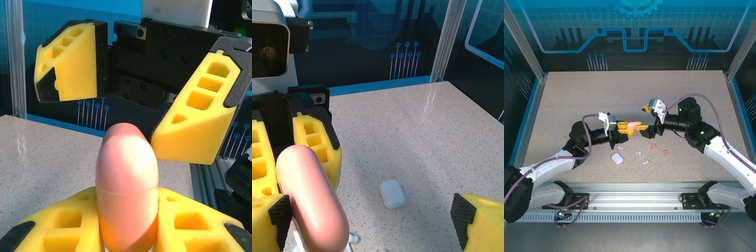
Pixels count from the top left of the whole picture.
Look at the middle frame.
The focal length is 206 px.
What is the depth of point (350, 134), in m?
0.56
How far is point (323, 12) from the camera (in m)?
0.60
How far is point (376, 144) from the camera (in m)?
0.53
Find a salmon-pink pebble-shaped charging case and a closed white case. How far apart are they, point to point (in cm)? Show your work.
Salmon-pink pebble-shaped charging case: at (311, 201), depth ≈ 8.9 cm
Closed white case: at (392, 193), depth ≈ 40.4 cm
Offset across the image ≈ 12.1 cm
Depth offset = 40.4 - 8.9 = 31.5 cm
Distance = √(offset across the image² + depth offset²) = √(12.1² + 31.5²) = 33.7 cm
